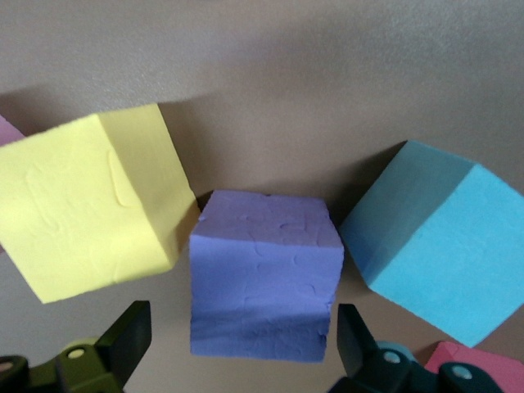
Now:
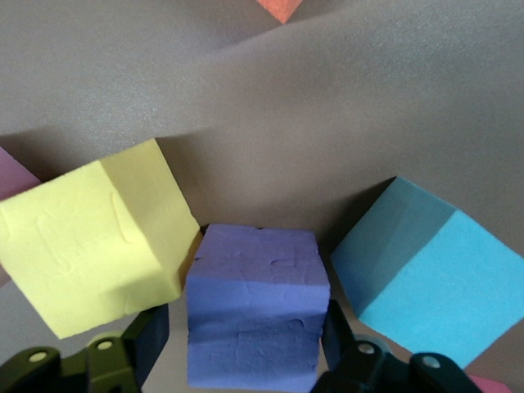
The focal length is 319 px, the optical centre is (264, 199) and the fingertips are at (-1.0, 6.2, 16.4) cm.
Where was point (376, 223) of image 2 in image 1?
[388, 187]
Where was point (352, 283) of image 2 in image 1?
[363, 251]
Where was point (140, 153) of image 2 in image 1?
[139, 114]
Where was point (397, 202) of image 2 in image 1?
[410, 164]
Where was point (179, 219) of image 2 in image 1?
[179, 190]
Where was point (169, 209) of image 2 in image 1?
[166, 176]
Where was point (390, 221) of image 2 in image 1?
[403, 183]
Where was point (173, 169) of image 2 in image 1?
[173, 136]
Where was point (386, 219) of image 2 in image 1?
[398, 182]
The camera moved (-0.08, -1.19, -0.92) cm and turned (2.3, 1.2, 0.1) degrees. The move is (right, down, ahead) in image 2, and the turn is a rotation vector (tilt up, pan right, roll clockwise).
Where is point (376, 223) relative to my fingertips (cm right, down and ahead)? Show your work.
Same point in image 1: (388, 187)
Lens distortion: small
With the camera's turn undone = (388, 187) rotated by (-2.3, -1.2, -0.1) degrees = (380, 200)
Shift in y = 200 - 223 = -23 px
Pixels from centre = 200 - 199 = 1 px
Depth = (focal length * move down - pixels from centre * move ahead) / shift = (319 * (-1.19) - 1 * (-0.92)) / (-23) = (-379.61 - (-0.92)) / (-23) = -378.69 / (-23) = 16.5 cm
Right of the camera = (x - centre x) * depth / focal length = (376 - 264) * 16.5 / 319 = 5.8 cm
Down from the camera = (y - centre y) * depth / focal length = (223 - 199) * 16.5 / 319 = 1.2 cm
Offset = (right, down, depth) - fingertips = (5.8, 1.2, 16.5) - (-1.0, 6.2, 16.4) = (6.8, -5.0, 0.1) cm
Between the fingers? no
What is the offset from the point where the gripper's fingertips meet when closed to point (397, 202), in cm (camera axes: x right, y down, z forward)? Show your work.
Same point in image 1: (410, 164)
Lens distortion: small
With the camera's turn undone = (410, 164) rotated by (-2.3, -1.2, -0.1) degrees = (401, 177)
Shift in y = 177 - 202 = -25 px
Pixels from centre = 177 - 199 = -22 px
Depth = (focal length * move down - pixels from centre * move ahead) / shift = (319 * (-1.19) - (-22) * (-0.92)) / (-25) = (-379.61 - 20.24) / (-25) = -399.85 / (-25) = 16.0 cm
Right of the camera = (x - centre x) * depth / focal length = (397 - 264) * 16.0 / 319 = 6.7 cm
Down from the camera = (y - centre y) * depth / focal length = (202 - 199) * 16.0 / 319 = 0.2 cm
Offset = (right, down, depth) - fingertips = (6.7, 0.2, 16.0) - (-1.0, 6.2, 16.4) = (7.7, -6.0, -0.4) cm
Between the fingers? no
